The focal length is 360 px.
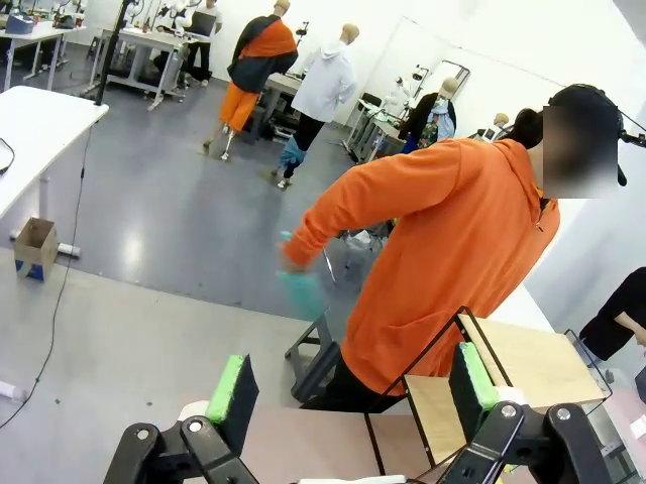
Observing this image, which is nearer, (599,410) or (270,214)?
(599,410)

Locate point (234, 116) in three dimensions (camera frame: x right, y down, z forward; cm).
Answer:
(-96.5, -144.6, 338.4)

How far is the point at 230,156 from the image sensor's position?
361.0 cm

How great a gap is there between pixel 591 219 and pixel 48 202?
139.21 inches

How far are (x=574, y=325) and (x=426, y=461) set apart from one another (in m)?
2.582

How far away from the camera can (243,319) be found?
2.009 m

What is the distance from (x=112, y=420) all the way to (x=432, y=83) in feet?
20.812

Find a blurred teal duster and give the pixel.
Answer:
(300, 293)

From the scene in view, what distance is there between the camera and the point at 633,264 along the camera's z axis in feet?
7.411

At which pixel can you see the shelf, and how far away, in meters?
(509,358), 0.561 meters

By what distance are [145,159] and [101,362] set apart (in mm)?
2112

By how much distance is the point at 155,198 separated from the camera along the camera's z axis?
2.524 metres

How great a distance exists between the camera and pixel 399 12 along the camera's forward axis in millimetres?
4932

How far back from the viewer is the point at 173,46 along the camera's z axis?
3401 millimetres

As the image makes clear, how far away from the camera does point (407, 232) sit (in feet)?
2.495

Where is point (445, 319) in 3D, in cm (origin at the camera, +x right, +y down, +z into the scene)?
(24.8, 12.7, 75.1)

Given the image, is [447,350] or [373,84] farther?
[373,84]

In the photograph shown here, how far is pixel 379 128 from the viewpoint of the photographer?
453.7 cm

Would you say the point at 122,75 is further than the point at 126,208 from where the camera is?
Yes
